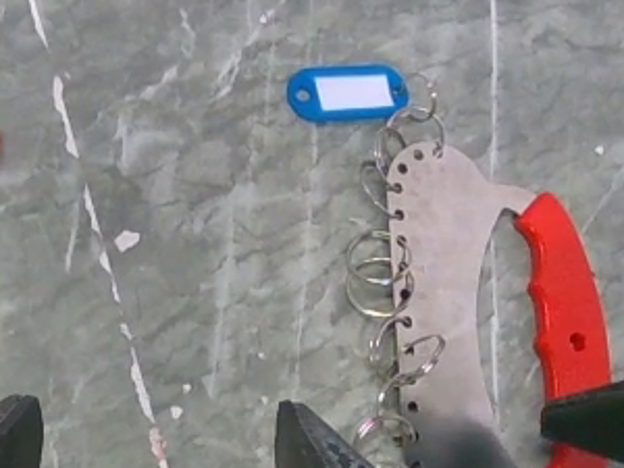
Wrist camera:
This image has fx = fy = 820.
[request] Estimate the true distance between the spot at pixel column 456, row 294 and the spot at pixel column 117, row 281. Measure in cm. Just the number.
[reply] 12.6
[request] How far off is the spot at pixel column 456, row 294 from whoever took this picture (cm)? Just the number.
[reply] 31.1
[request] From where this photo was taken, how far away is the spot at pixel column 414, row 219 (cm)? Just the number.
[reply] 31.5
